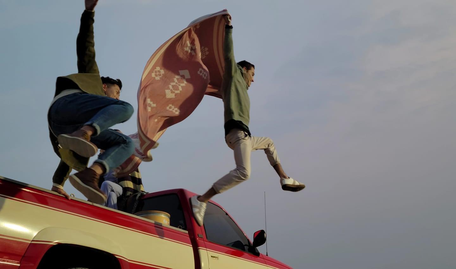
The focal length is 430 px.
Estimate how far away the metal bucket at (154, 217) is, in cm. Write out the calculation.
Edge pixels: (134, 213), (170, 225)
Real size ≈ 39.8 cm
Size in the image = √((170 − 134)² + (225 − 213)²) = 38 px
Distance = focal length × real size ÷ size in the image = 430 × 39.8 ÷ 38 = 450.4 cm
